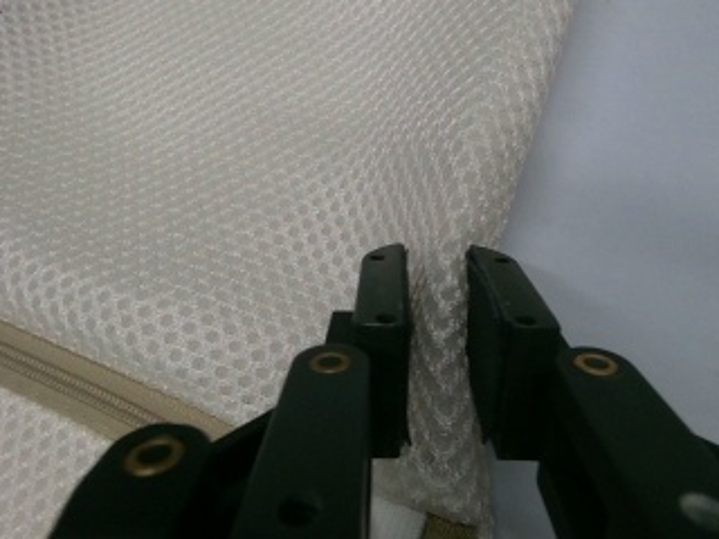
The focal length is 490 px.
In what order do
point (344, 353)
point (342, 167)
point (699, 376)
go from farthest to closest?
point (342, 167)
point (699, 376)
point (344, 353)

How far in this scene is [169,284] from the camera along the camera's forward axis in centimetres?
12.7

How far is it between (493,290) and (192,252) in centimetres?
8.6

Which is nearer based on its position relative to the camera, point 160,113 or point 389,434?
point 389,434

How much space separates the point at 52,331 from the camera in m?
0.130

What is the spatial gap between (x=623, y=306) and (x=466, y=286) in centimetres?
4.4

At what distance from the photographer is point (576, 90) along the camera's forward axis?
0.130 meters

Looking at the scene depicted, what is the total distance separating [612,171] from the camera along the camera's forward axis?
0.123m

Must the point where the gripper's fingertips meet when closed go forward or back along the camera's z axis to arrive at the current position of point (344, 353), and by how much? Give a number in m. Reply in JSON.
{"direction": "back", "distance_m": 0.040}

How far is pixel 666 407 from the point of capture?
0.189ft

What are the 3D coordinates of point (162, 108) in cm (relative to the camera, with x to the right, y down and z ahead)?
(-6.7, -5.5, 17.1)

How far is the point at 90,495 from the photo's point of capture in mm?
53

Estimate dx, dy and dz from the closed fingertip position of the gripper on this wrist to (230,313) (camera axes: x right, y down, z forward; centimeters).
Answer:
(-4.7, 0.4, 0.8)

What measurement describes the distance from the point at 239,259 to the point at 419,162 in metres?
0.054

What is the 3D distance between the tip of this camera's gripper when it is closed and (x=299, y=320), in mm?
32

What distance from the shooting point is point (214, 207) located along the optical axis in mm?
145

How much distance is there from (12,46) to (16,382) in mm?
124

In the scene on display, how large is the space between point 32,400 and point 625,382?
0.143m

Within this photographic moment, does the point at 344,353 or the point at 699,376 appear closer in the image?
the point at 344,353

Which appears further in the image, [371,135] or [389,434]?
[371,135]

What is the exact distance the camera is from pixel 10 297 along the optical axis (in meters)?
0.133

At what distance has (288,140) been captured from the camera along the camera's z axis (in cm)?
15.4

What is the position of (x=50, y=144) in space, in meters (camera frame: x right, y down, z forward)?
(-0.104, -0.042, 0.171)

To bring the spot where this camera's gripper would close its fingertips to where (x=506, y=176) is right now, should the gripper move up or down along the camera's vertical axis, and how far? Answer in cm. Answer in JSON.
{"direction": "up", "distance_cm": 2.8}

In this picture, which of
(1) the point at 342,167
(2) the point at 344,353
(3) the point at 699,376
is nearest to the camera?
(2) the point at 344,353

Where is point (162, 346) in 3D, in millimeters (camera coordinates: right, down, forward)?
(-45, 18, 115)

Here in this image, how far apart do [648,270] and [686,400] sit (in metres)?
0.031
